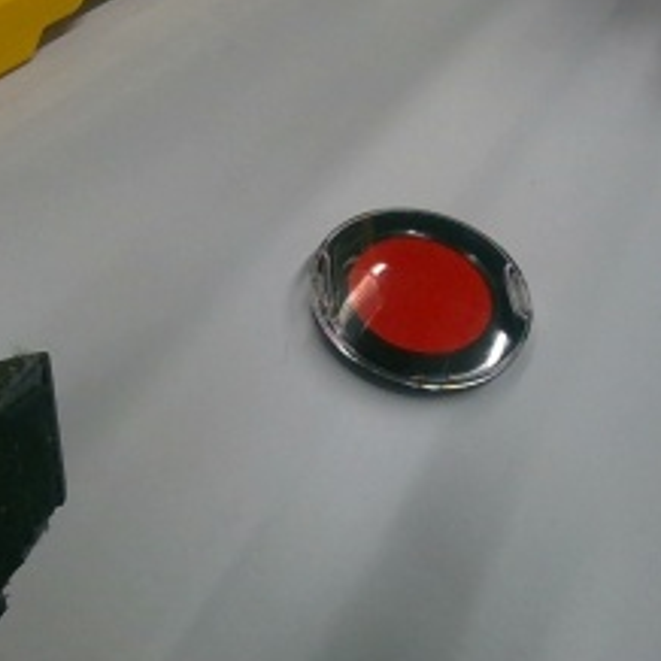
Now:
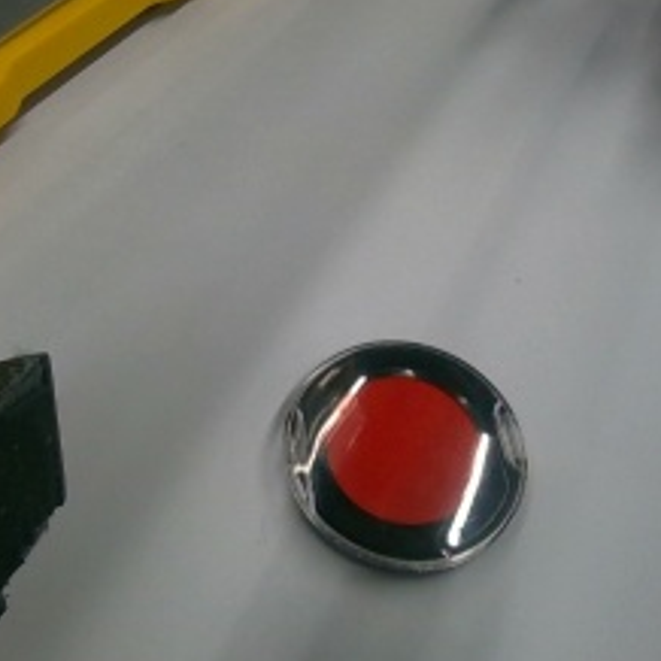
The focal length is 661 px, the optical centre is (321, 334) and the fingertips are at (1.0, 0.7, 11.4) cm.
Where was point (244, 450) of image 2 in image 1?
[271, 289]
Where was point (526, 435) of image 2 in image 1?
[532, 292]
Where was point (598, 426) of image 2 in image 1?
[601, 298]
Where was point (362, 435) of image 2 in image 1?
[381, 281]
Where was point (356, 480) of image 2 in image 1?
[375, 315]
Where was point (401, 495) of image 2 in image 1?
[415, 329]
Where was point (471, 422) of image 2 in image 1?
[481, 277]
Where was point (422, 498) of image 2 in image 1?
[435, 333]
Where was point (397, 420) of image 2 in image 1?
[414, 271]
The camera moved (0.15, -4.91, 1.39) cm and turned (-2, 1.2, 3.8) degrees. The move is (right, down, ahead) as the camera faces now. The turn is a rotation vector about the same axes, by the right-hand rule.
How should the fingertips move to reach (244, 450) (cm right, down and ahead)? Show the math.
Same point in image 1: (271, 289)
Lens distortion: small
With the camera's turn undone = (271, 289) rotated by (2, -1.2, -3.8) degrees = (253, 270)
Parallax in y = 270 - 450 = -180 px
Pixels from centre = 270 - 334 = -64 px
Depth = (focal length * move down - pixels from centre * move ahead) / parallax = (661 * (-4.91) - (-64) * 1.39) / (-180) = (-3245.51 - (-88.96)) / (-180) = -3156.55 / (-180) = 17.5 cm
Right of the camera = (x - centre x) * depth / focal length = (244 - 321) * 17.5 / 661 = -2.0 cm
Down from the camera = (y - centre y) * depth / focal length = (450 - 334) * 17.5 / 661 = 3.1 cm
From the fingertips = (right, down, depth) - fingertips = (-2.0, 3.1, 17.5) - (1.0, 0.7, 11.4) = (-3.0, 2.4, 6.1) cm
If I closed now, would that point be between the fingertips? no
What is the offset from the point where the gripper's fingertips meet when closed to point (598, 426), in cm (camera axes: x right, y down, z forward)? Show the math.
Same point in image 1: (601, 298)
Lens distortion: small
With the camera's turn undone = (601, 298) rotated by (2, -1.2, -3.8) degrees = (582, 257)
Parallax in y = 257 - 426 = -169 px
Pixels from centre = 257 - 334 = -77 px
Depth = (focal length * move down - pixels from centre * move ahead) / parallax = (661 * (-4.91) - (-77) * 1.39) / (-169) = (-3245.51 - (-107.03)) / (-169) = -3138.48 / (-169) = 18.6 cm
Right of the camera = (x - centre x) * depth / focal length = (598 - 321) * 18.6 / 661 = 7.8 cm
Down from the camera = (y - centre y) * depth / focal length = (426 - 334) * 18.6 / 661 = 2.6 cm
From the fingertips = (right, down, depth) - fingertips = (7.8, 2.6, 18.6) - (1.0, 0.7, 11.4) = (6.8, 1.9, 7.2) cm
If I closed now, would that point be between the fingertips? no
